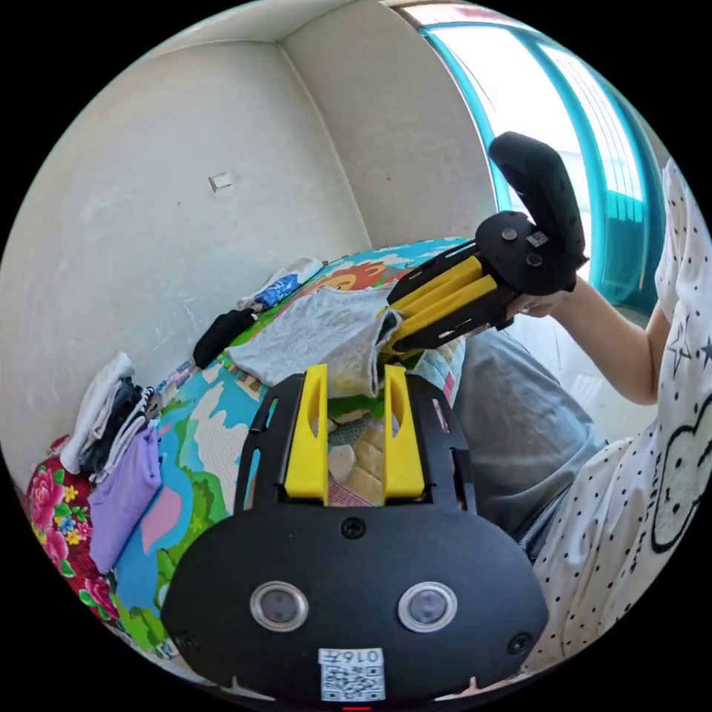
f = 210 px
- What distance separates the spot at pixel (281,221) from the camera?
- Approximately 107.0 cm.
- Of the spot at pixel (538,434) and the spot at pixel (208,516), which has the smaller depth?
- The spot at pixel (208,516).
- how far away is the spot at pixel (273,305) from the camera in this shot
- Approximately 82.3 cm.
